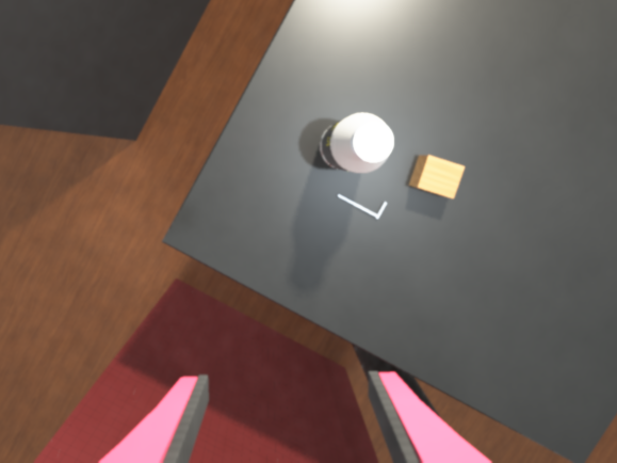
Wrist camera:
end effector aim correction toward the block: 15.3 centimetres to the right and 4.7 centimetres up
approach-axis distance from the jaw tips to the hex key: 37.1 centimetres
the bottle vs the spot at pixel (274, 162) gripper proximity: the bottle
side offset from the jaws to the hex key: 8.5 centimetres to the right
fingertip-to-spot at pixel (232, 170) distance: 37.6 centimetres
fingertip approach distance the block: 34.6 centimetres
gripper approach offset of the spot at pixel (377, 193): 37.4 centimetres
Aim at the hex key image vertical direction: up
